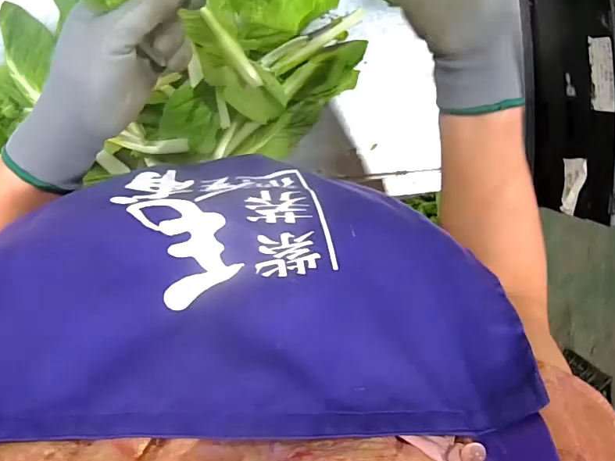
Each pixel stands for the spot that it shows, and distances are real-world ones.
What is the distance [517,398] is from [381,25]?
41.5 centimetres

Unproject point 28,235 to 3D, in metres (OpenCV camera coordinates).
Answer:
(-0.135, 0.003, 0.207)

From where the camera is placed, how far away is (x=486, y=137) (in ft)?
1.060

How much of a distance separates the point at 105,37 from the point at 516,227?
31.0 centimetres

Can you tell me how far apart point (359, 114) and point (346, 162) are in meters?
0.052

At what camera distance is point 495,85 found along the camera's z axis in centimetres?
31.3

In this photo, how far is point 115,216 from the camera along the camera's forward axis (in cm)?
22.4

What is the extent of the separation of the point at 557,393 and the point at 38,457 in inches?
9.15

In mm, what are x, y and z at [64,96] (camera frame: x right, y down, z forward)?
(-148, -84, 263)

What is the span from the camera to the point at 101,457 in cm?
13.4

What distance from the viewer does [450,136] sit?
343 mm

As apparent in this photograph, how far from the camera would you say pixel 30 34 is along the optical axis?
0.355 metres

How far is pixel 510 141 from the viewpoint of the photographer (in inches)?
12.90

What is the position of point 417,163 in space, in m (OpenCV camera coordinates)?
(0.123, -0.073, 0.524)

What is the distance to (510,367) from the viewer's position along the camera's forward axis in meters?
0.187

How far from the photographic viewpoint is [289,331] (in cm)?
18.7
